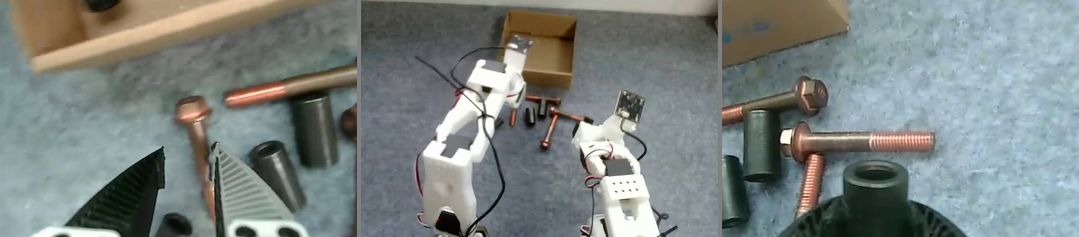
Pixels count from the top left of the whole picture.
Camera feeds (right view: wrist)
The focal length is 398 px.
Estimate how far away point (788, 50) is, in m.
0.23
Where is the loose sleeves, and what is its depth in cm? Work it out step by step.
Location: (761, 143)
Opposite edges: (760, 109), (762, 181)
Size in the image = sqrt((762 - 760)^2 + (181 - 109)^2) = 72 px
True size: about 3.7 cm
Distance from the camera = focal length * true size / size in the image = 398 * 3.7 / 72 = 20.5 cm
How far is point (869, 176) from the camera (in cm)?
11.3
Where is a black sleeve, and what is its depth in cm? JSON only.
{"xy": [873, 186], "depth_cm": 10.2}
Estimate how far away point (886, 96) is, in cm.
20.2
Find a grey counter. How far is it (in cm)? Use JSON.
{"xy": [1031, 53], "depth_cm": 18.5}
